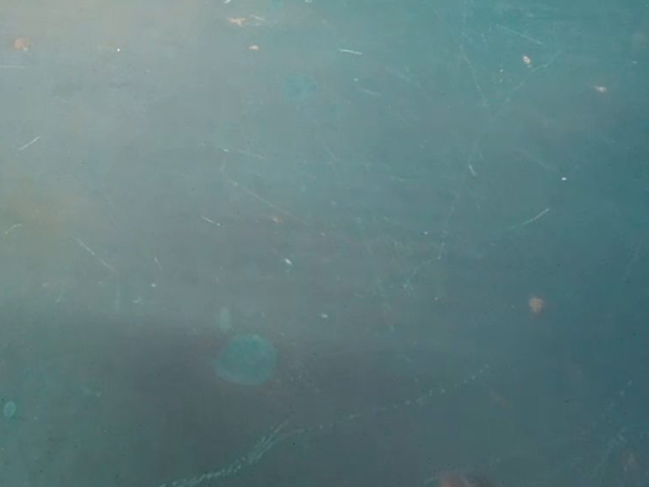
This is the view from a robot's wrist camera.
(1) Which is at a greater distance from the camera, the surface at [57, 19] or the surface at [642, 79]?
Solution: The surface at [642, 79] is more distant.
(2) Which is at a greater distance from the camera, the surface at [539, 22] or the surface at [122, 482]?
Solution: The surface at [539, 22] is more distant.
(3) i need the depth for the surface at [451, 293]
Solution: That's 0.217 metres.
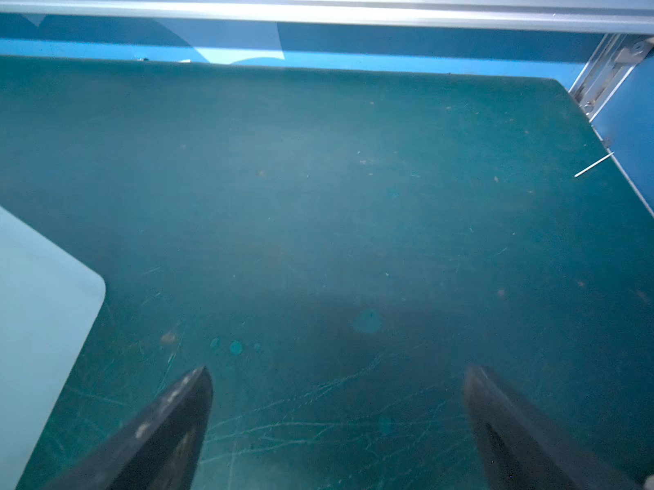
(4) Which is at a greater distance from the camera, the surface at [471, 404] or the surface at [633, 111]?
Solution: The surface at [633, 111] is more distant.
(5) Which is at a greater distance from the camera, the surface at [397, 318] or the surface at [105, 184]?
Solution: The surface at [105, 184] is more distant.
(6) i need the depth for the surface at [303, 439]
Solution: That's 0.154 metres.
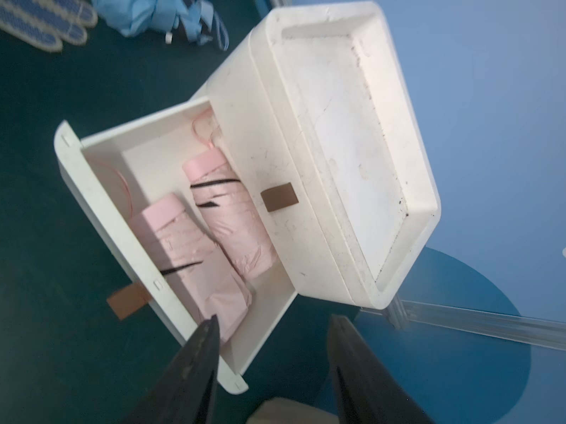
(7) Which is at a greater distance from the camera, the surface at [71, 354] or the surface at [452, 373]?
Solution: The surface at [452, 373] is more distant.
(8) Which is at a greater distance from the camera, the surface at [455, 346] or the surface at [379, 109]?
Solution: The surface at [455, 346] is more distant.
(9) i need the depth for the surface at [295, 64]
Solution: That's 0.220 metres.
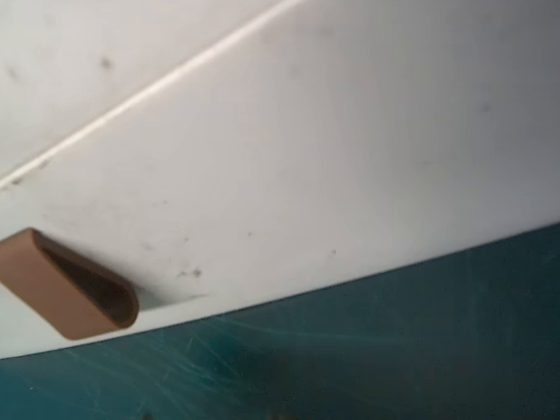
(10) Which is at a greater distance from the camera, the surface at [535, 348] or the surface at [54, 411]?
Solution: The surface at [54, 411] is more distant.
(11) Which is at a greater distance from the camera, the surface at [331, 257] or the surface at [48, 378]?
Solution: The surface at [48, 378] is more distant.
(12) i need the depth for the surface at [35, 158]
Solution: That's 0.059 metres.
